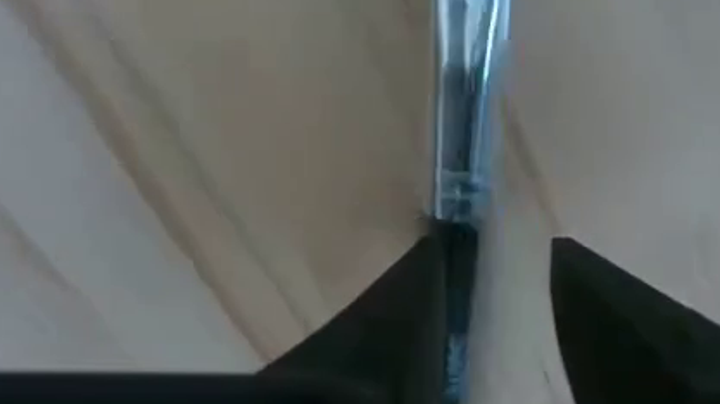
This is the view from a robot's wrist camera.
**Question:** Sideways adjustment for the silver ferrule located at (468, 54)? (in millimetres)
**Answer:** left: 6 millimetres

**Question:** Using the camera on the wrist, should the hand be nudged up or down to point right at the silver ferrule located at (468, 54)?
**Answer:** up

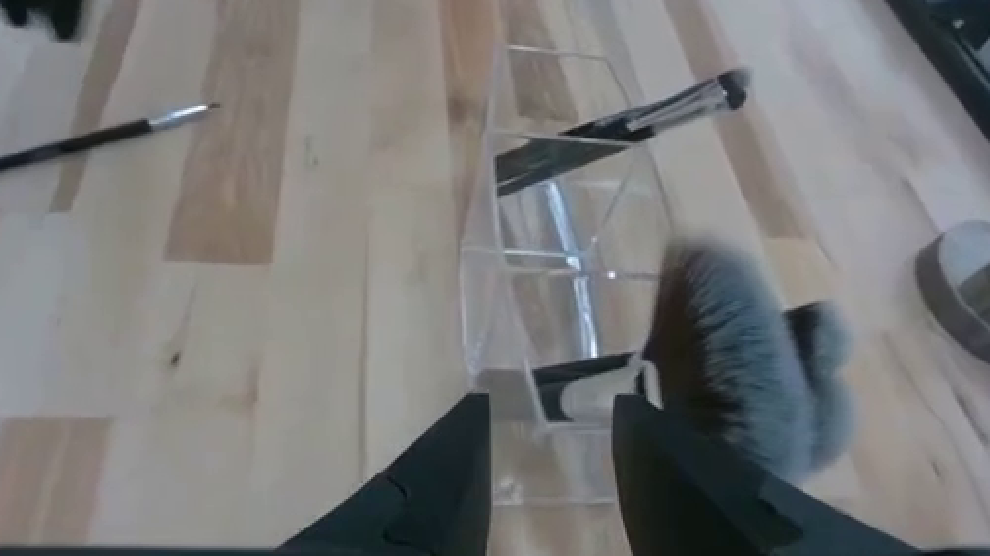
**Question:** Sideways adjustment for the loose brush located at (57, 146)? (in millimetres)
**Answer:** left: 219 millimetres

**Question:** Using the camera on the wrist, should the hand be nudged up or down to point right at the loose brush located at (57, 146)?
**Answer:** up

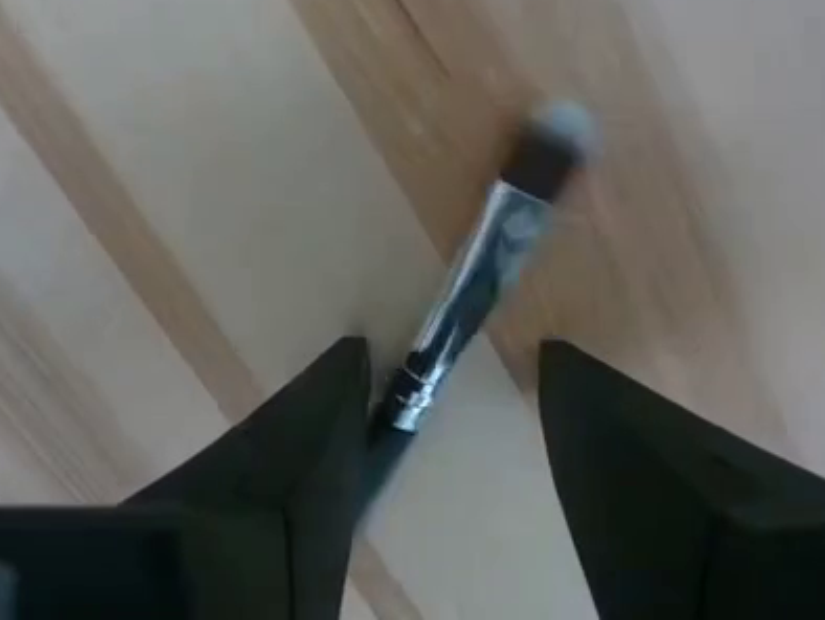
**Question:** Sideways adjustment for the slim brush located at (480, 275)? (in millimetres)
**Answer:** right: 3 millimetres

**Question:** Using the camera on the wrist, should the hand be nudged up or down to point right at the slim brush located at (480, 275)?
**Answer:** up

